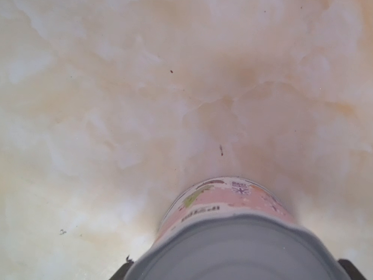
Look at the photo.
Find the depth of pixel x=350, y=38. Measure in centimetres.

12.1 centimetres or so.

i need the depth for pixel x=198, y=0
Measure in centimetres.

Maybe 13.0 centimetres.

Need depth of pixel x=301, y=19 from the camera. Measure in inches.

Around 4.9 inches.

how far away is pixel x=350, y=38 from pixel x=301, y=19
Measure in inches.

My estimate is 1.1 inches.

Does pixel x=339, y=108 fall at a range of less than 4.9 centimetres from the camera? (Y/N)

N.

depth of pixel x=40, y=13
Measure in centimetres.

Looks like 14.0 centimetres.

